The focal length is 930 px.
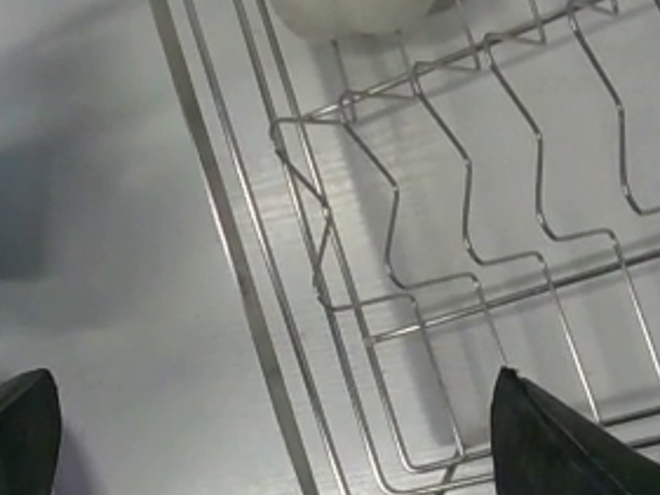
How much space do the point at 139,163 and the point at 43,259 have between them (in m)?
0.083

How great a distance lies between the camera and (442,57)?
0.434 meters

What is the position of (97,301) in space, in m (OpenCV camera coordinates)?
(-0.128, 0.030, 0.505)

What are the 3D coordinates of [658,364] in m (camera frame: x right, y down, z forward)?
(0.143, 0.051, 0.403)

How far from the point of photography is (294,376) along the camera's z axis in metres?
0.465

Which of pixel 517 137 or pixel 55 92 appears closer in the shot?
pixel 517 137

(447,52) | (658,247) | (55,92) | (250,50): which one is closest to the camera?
(658,247)

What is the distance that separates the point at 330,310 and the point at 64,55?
20.8 cm

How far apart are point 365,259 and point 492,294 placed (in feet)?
0.208

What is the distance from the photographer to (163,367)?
49.1 cm

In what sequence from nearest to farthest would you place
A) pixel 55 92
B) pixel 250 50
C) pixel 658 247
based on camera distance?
1. pixel 658 247
2. pixel 250 50
3. pixel 55 92

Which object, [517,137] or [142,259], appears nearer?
[517,137]

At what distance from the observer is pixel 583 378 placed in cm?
41.5

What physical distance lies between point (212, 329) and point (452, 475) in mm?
143

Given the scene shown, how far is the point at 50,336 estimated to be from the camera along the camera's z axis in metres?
0.516

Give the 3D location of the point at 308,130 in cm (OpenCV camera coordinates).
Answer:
(-1.1, -5.8, 46.0)

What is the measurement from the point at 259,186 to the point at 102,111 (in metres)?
0.103

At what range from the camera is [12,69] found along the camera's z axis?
0.523 metres

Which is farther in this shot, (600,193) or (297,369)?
(297,369)

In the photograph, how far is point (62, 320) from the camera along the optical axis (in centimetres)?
51.4

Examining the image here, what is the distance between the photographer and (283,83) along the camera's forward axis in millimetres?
464

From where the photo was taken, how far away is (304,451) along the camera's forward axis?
0.463m

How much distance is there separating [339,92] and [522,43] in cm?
9.0
